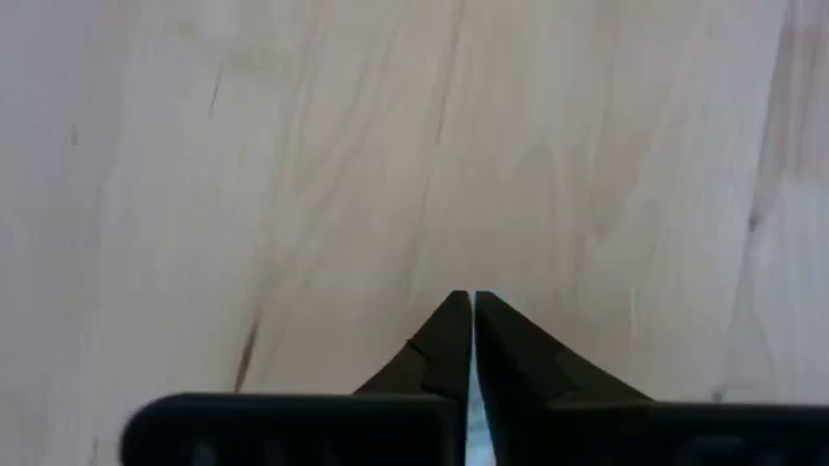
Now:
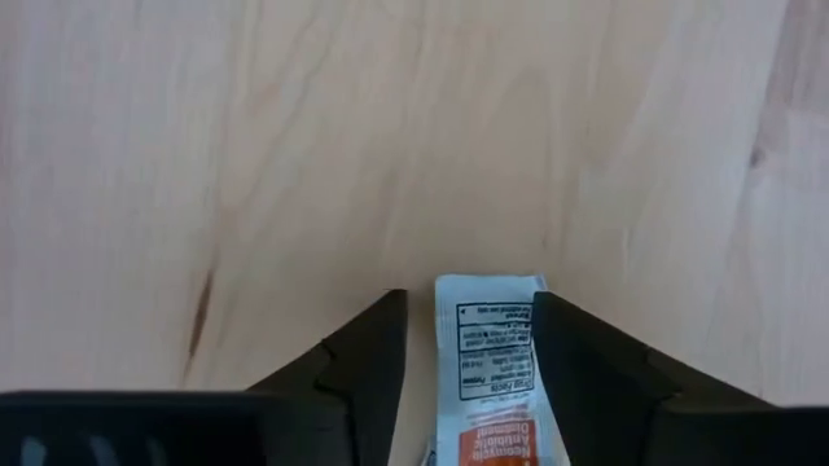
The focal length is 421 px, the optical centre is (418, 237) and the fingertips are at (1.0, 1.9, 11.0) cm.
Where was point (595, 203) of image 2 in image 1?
[601, 263]
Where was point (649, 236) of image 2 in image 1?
[654, 294]
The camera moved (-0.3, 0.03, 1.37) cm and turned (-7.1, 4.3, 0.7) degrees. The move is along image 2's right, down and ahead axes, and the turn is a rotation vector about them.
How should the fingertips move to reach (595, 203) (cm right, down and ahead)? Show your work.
Same point in image 1: (601, 263)
Lens distortion: small
Without the rotation = (601, 263) rotated by (7.1, -4.3, -0.7) degrees = (565, 209)
Parallax in x = 565 - 595 = -30 px
Pixels from centre = 565 - 418 = 147 px
Depth = (focal length * move right - pixels from centre * move ahead) / parallax = (421 * (-0.3) - 147 * 1.37) / (-30) = (-126.3 - 201.39) / (-30) = -327.69 / (-30) = 10.9 cm
Right of the camera = (x - centre x) * depth / focal length = (595 - 418) * 10.9 / 421 = 4.6 cm
Down from the camera = (y - centre y) * depth / focal length = (203 - 237) * 10.9 / 421 = -0.9 cm
From the fingertips = (right, down, depth) - fingertips = (4.6, -0.9, 10.9) - (1.0, 1.9, 11.0) = (3.6, -2.8, -0.1) cm
Would closing now pinch that exact spot? no
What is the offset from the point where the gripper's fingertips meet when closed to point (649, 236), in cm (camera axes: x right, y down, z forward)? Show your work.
Same point in image 1: (654, 294)
Lens distortion: small
Without the rotation = (654, 294) rotated by (7.1, -4.3, -0.7) degrees = (613, 238)
Parallax in x = 613 - 649 = -36 px
Pixels from centre = 613 - 418 = 195 px
Depth = (focal length * move right - pixels from centre * move ahead) / parallax = (421 * (-0.3) - 195 * 1.37) / (-36) = (-126.3 - 267.15) / (-36) = -393.45 / (-36) = 10.9 cm
Right of the camera = (x - centre x) * depth / focal length = (649 - 418) * 10.9 / 421 = 6.0 cm
Down from the camera = (y - centre y) * depth / focal length = (236 - 237) * 10.9 / 421 = 0.0 cm
From the fingertips = (right, down, depth) - fingertips = (6.0, 0.0, 10.9) - (1.0, 1.9, 11.0) = (5.0, -1.9, -0.1) cm
Would closing now pinch that exact spot? no
